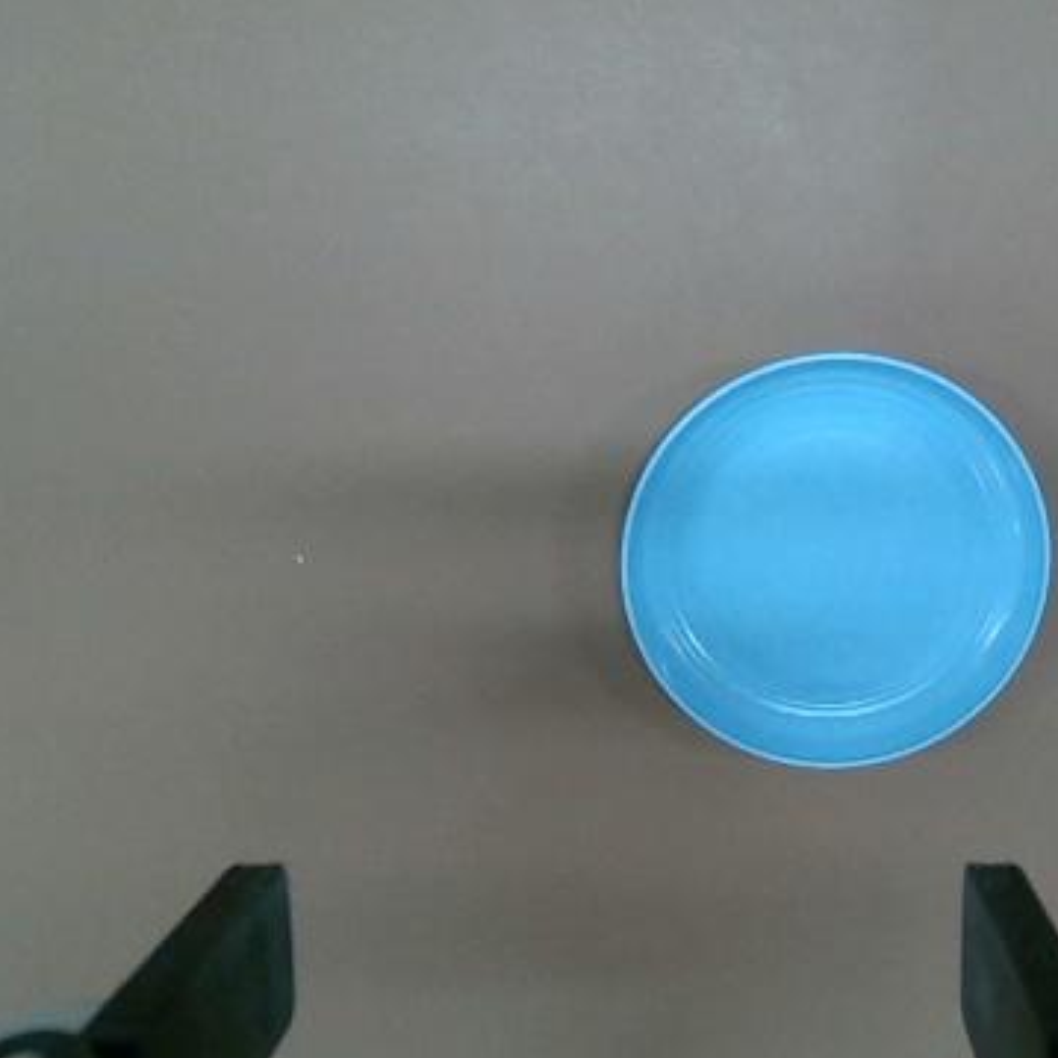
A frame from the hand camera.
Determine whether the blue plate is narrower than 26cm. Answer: Yes.
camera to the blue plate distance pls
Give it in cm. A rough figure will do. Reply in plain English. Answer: Somewhere near 54cm.
